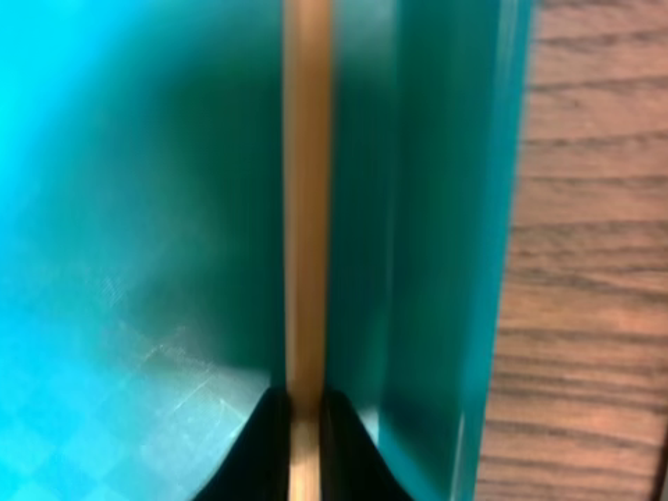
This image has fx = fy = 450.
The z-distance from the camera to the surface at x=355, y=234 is 3.5 in.
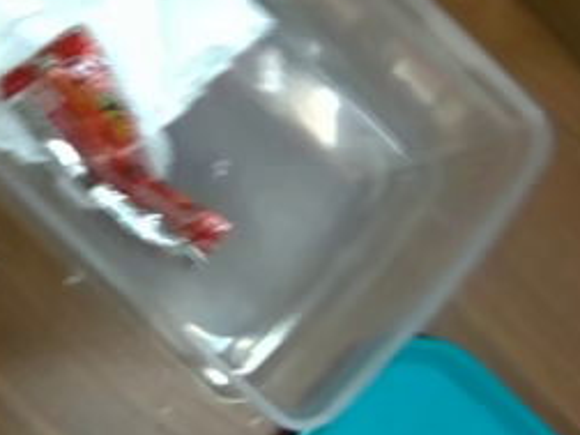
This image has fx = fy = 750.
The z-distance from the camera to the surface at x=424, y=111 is 16.6 in.
